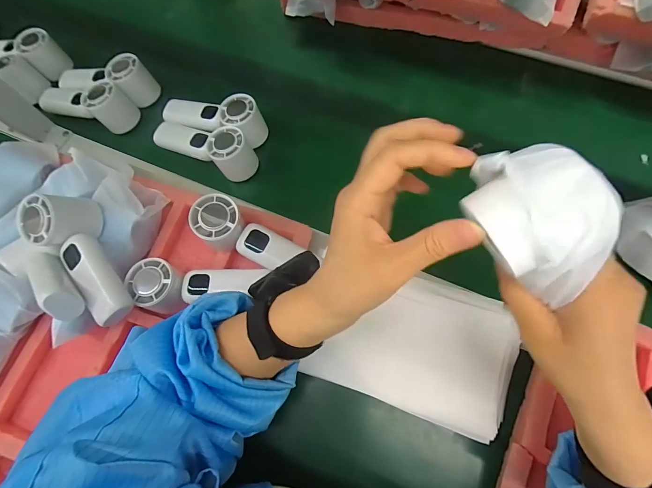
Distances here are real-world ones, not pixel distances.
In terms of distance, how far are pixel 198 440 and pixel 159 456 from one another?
42 millimetres

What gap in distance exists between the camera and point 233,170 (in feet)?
1.53

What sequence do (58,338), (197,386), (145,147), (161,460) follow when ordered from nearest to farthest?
(161,460) < (197,386) < (58,338) < (145,147)

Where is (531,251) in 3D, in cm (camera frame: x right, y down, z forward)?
(10.4, 0.4, 17.2)

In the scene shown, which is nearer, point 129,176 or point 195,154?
point 129,176

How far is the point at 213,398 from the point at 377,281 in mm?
176

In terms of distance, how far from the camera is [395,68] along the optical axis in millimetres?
603

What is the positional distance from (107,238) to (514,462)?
0.49m

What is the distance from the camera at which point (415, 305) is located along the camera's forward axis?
386mm

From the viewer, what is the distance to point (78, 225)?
36.8 centimetres

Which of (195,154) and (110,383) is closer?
(110,383)

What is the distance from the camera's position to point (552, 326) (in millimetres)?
221

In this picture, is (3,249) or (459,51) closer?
(3,249)

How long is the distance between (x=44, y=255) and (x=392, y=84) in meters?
0.57

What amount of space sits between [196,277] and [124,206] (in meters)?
0.13

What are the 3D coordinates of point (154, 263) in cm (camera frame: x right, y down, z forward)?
(-19.4, 2.2, 38.4)

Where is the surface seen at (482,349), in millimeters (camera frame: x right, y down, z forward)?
(169, 114, 369)

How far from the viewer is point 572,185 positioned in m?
0.16

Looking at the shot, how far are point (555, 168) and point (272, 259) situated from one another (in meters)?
0.28

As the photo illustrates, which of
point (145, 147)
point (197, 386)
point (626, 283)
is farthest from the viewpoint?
point (145, 147)

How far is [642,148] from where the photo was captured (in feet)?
1.90

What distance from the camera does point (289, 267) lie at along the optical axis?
0.31 metres

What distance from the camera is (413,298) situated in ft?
1.27
